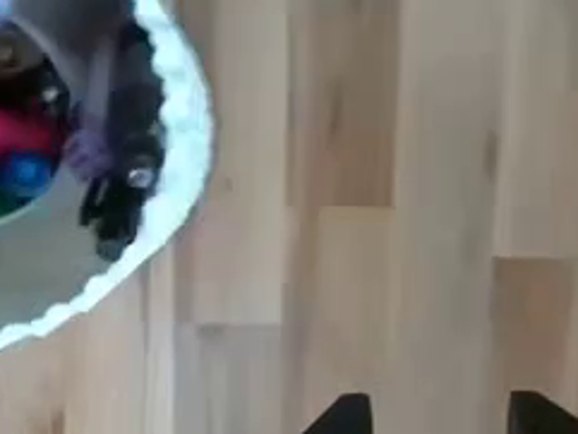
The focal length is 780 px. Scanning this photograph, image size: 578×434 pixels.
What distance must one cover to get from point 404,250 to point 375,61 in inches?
3.06

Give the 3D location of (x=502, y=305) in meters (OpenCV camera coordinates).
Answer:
(0.093, 0.038, 0.327)

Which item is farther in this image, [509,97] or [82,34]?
[509,97]

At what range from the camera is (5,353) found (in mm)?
323

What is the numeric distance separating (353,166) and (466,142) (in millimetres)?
48

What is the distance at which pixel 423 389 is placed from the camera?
1.079 feet

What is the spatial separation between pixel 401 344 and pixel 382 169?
75 millimetres

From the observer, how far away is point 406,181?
321mm

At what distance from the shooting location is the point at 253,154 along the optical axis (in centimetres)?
31.9

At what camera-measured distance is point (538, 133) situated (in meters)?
0.321

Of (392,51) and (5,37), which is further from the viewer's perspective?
(392,51)

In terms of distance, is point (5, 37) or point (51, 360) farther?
point (51, 360)

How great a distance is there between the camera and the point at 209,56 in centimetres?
31.6

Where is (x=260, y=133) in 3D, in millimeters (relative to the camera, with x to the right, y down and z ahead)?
(-10, -33, 318)

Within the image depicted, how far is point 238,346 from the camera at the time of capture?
1.067 feet

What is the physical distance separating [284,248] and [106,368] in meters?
0.088

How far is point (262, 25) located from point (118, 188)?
143mm

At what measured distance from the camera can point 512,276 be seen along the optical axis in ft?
1.069

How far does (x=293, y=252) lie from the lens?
32.3 centimetres

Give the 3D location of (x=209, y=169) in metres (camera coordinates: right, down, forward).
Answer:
(-0.030, -0.018, 0.319)

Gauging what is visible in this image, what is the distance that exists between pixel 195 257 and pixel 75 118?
132mm
